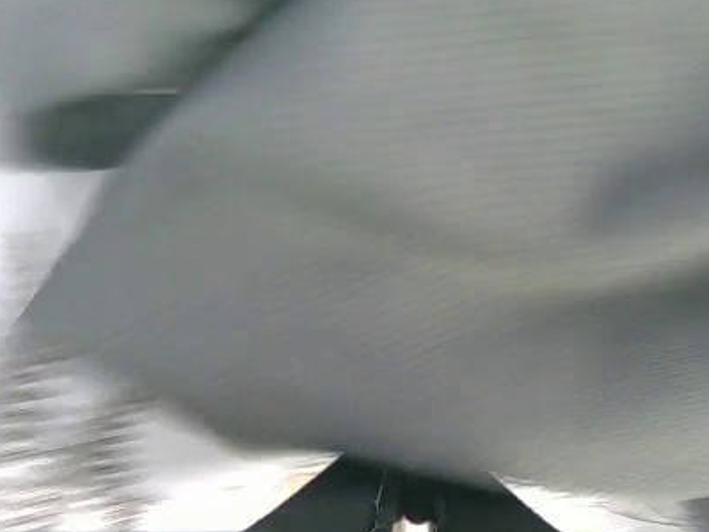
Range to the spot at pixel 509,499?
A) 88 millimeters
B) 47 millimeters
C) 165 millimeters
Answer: A) 88 millimeters
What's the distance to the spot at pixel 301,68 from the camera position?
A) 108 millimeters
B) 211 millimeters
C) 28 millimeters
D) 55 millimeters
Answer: A) 108 millimeters
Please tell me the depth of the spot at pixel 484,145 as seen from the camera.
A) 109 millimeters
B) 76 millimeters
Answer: A) 109 millimeters
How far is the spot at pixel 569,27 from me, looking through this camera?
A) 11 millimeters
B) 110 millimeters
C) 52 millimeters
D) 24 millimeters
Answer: B) 110 millimeters
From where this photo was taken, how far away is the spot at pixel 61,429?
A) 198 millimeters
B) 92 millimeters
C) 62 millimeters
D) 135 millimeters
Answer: D) 135 millimeters
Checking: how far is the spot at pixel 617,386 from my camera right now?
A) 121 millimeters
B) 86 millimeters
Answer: A) 121 millimeters
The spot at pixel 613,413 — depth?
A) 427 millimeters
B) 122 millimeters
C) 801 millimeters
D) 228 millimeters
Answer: B) 122 millimeters
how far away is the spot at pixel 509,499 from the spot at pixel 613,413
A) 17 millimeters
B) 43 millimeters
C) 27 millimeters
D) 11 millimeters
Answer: B) 43 millimeters
